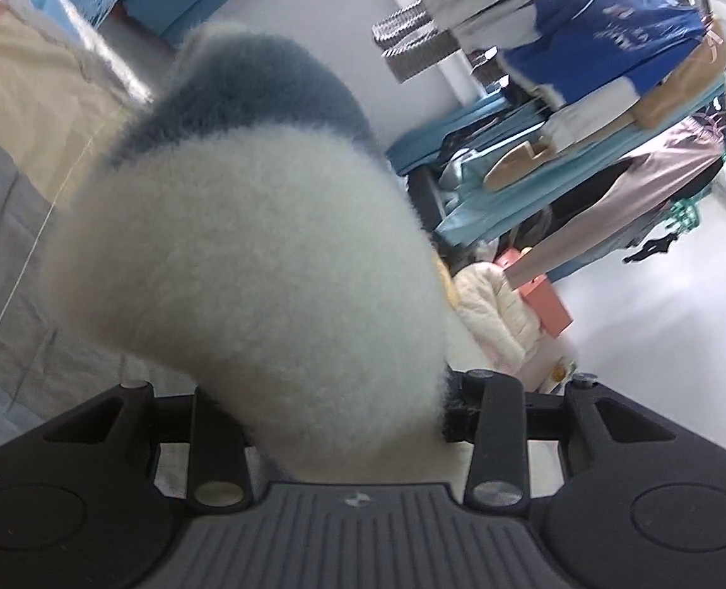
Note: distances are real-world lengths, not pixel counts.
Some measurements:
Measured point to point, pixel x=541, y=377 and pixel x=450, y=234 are 92 cm apart.
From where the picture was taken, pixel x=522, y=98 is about 121 cm away.
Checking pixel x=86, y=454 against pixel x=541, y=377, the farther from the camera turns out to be pixel x=541, y=377.
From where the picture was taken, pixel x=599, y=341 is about 192 cm away.
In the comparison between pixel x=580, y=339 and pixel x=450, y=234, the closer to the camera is pixel x=450, y=234.
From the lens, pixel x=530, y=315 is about 179 cm away.
